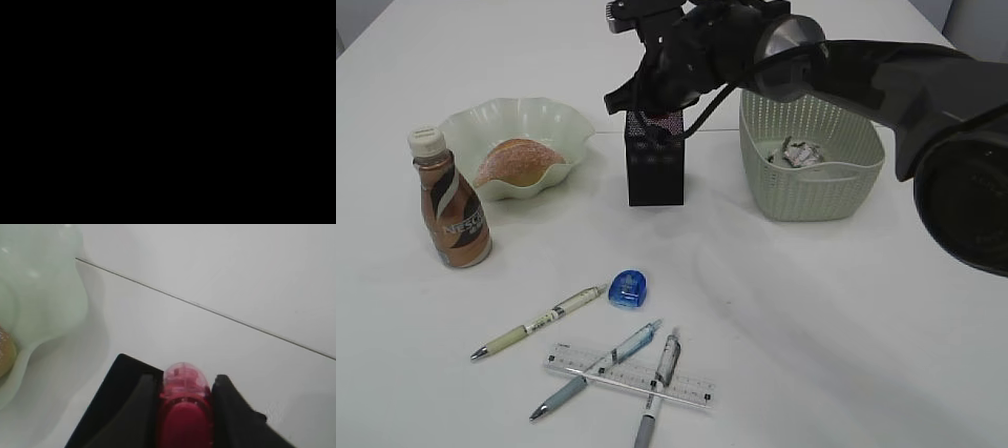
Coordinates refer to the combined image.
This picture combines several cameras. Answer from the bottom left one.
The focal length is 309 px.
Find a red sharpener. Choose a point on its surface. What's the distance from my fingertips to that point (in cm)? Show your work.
Where the fingertips would meet: pixel (182, 384), depth: about 12.1 cm
Red sharpener: pixel (183, 433), depth: about 9.8 cm
Forward = object depth - fingertip depth = 9.8 - 12.1 = -2.3 cm
Right of the fingertips: about 0.0 cm
Down from the fingertips: about 1.0 cm
Distance = sqrt(forward^2 + right^2 + down^2) = sqrt((-2.3)^2 + 0.0^2 + 1.0^2) = 2.5 cm
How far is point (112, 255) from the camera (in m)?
0.306
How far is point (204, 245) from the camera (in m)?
0.324
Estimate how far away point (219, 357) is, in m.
0.265
